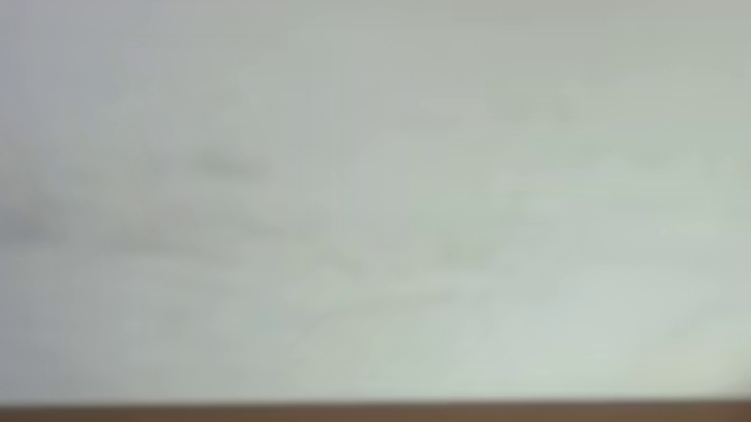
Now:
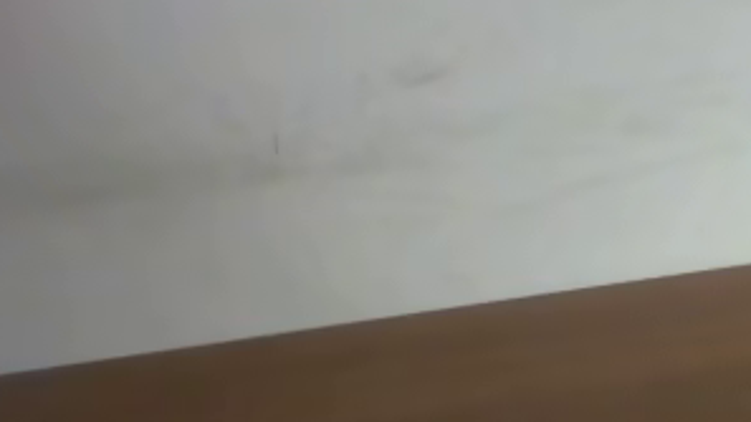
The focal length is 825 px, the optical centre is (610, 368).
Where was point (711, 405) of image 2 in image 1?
out of view
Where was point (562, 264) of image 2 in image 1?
[362, 373]
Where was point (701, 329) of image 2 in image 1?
out of view
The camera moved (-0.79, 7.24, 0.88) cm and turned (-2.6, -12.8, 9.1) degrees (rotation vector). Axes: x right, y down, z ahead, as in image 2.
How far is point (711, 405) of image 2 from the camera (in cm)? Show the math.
Same point in image 1: out of view, so can't triangulate
Depth by eye ≈ 46.6 cm
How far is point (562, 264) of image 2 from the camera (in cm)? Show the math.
Same point in image 1: (362, 373)
Lens distortion: small
Without the rotation = (362, 373) rotated by (2.6, 12.8, -9.1) degrees = (553, 359)
Parallax in y = 359 - 264 = 95 px
Pixels from centre = 359 - 368 = -9 px
Depth = (focal length · move down - pixels from centre · move ahead) / parallax = (825 · 7.24 - (-9) · 0.88) / 95 = (5973 - (-7.92)) / 95 = 5980.92 / 95 = 63.0 cm
